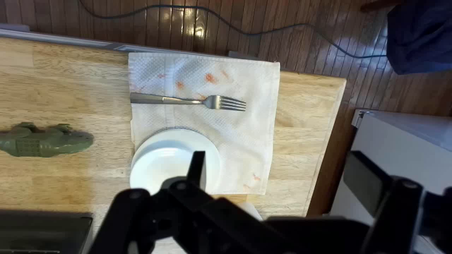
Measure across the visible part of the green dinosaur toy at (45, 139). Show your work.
Physical size ≈ 4.8 cm
Opposite edges: (45, 157), (46, 129)
Apparent size = √((46 - 45)² + (157 - 129)²) = 28 px
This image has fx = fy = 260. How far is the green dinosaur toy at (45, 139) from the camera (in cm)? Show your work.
Depth = focal length × physical size / apparent size = 260 × 4.8 / 28 = 44.6 cm
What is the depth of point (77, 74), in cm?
42.9
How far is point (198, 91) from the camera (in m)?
0.47
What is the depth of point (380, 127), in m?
1.48
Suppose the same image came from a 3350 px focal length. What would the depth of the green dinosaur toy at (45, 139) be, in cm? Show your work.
Depth = focal length × physical size / apparent size = 3350 × 4.8 / 28 = 574.3 cm
